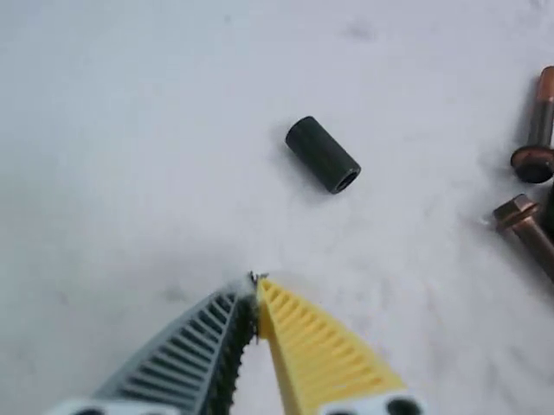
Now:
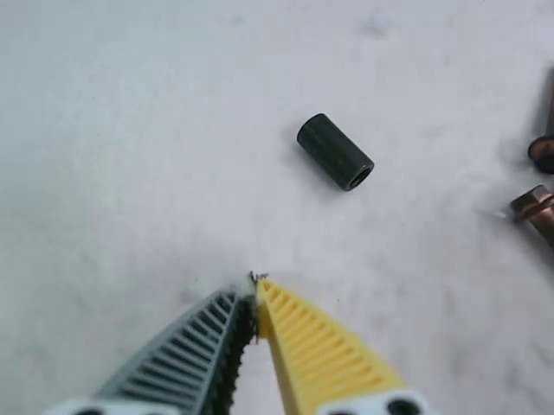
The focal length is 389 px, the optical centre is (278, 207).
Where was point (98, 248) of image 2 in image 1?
[81, 246]
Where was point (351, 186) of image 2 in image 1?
[337, 189]
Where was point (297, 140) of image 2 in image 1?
[286, 142]
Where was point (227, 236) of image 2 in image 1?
[214, 236]
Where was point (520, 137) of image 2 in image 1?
[503, 146]
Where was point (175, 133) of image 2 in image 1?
[163, 131]
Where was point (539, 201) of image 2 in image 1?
[521, 209]
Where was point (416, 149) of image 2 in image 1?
[403, 154]
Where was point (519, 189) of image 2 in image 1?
[502, 198]
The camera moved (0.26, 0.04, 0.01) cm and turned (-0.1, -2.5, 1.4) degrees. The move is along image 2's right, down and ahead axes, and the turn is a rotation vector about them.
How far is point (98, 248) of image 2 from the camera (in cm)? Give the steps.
In image 1: (81, 246)
Lens distortion: small
With the camera's turn undone = (81, 246) rotated by (0.1, 2.5, -1.4) degrees = (103, 249)
Shift in x = 103 - 98 = 5 px, too small to triangulate
Estimated depth ≈ 17.4 cm
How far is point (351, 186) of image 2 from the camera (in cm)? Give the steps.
In image 1: (337, 189)
Lens distortion: small
With the camera's turn undone = (337, 189) rotated by (0.1, 2.5, -1.4) degrees = (354, 187)
Shift in x = 354 - 351 = 3 px, too small to triangulate
Estimated depth ≈ 18.4 cm
